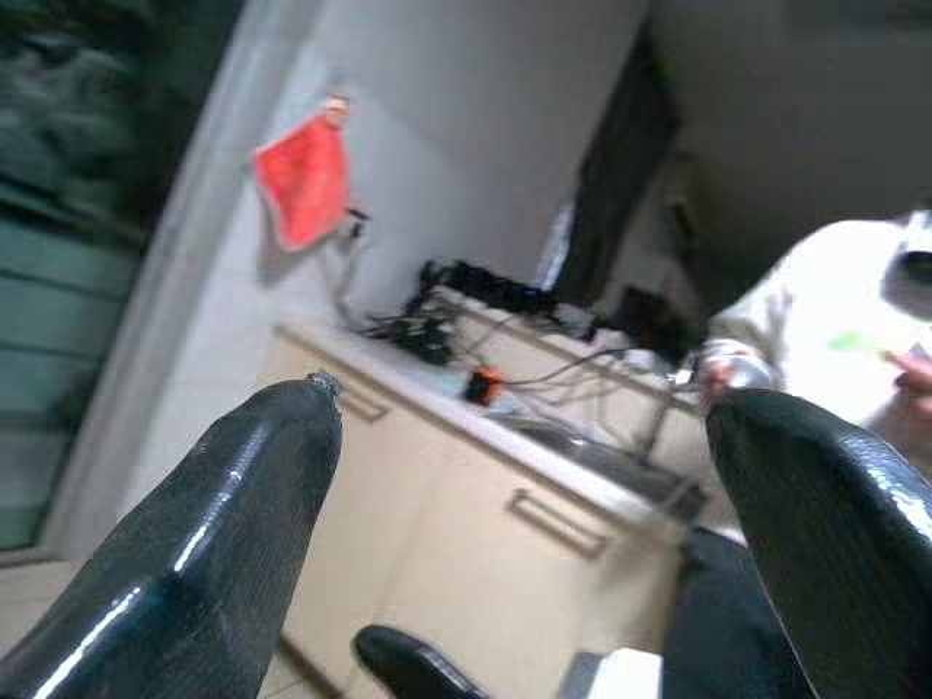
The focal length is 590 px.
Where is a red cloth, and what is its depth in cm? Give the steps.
Pixel: (302, 175)
Endpoints: (291, 132), (323, 235)
Size in pixels = sqrt((323 - 291)**2 + (235 - 132)**2) = 108 px
Physical size ~ 20.1 cm
Distance from the camera = focal length * physical size / size in pixels = 590 * 20.1 / 108 = 109.8 cm
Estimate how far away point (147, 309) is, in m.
1.151
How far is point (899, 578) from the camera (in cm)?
6.1
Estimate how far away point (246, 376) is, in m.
1.290
